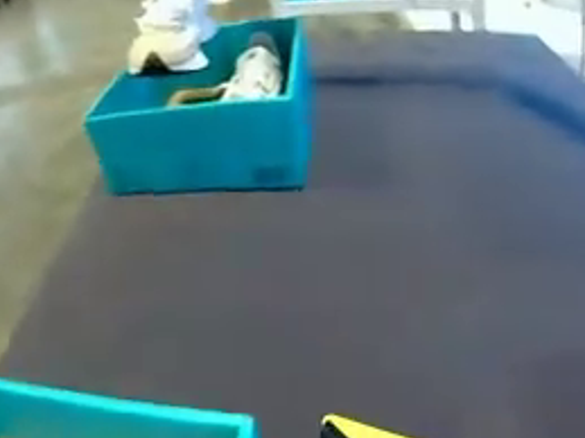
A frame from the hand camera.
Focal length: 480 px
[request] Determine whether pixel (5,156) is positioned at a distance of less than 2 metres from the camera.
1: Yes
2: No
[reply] 2
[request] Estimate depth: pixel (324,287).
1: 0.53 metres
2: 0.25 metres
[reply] 1
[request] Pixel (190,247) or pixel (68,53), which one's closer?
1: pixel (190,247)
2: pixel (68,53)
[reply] 1
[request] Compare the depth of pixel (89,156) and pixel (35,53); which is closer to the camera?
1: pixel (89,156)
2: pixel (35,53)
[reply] 1
